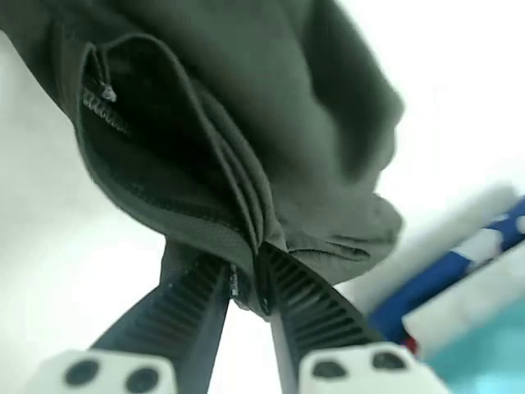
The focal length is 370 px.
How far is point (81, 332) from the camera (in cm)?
20.1
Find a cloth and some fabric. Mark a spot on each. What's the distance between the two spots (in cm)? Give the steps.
Cloth: at (502, 234), depth: about 19.9 cm
Fabric: at (471, 303), depth: about 18.0 cm
Difference in the image plane: about 4.1 cm
Depth difference = 19.9 - 18.0 = 1.9 cm
Total distance = sqrt(difference in the image plane^2 + depth difference^2) = sqrt(4.1^2 + 1.9^2) = 4.5 cm
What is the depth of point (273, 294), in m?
0.107
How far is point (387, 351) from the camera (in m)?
0.078
